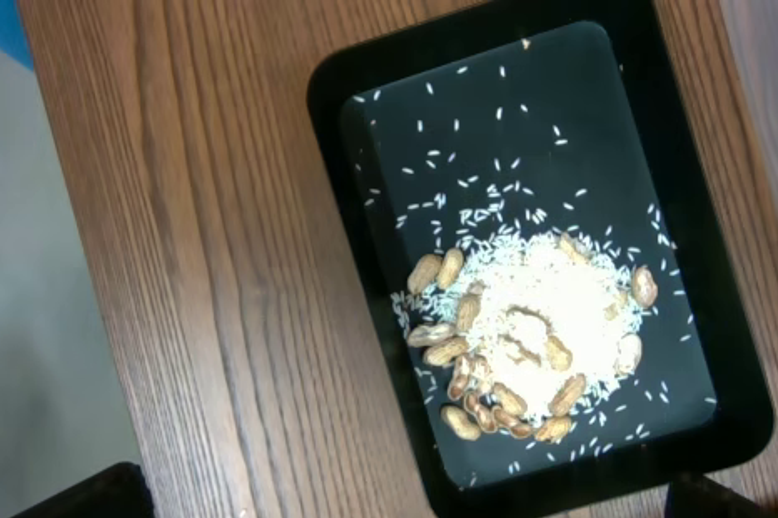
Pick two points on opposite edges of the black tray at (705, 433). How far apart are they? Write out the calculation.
Real span ~ 19.2 cm
Opposite edges: (370, 306), (710, 204)
Span in the image = sqrt((710 - 370)**2 + (306 - 204)**2) = 355 px
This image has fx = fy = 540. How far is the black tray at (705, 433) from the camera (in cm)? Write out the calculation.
Distance = focal length * real span / span in the image = 540 * 19.2 / 355 = 29.2 cm
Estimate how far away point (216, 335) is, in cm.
33.9
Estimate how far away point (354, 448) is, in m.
0.335
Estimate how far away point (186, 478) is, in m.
0.343
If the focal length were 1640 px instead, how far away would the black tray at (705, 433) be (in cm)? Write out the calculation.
Distance = focal length * real span / span in the image = 1640 * 19.2 / 355 = 88.7 cm
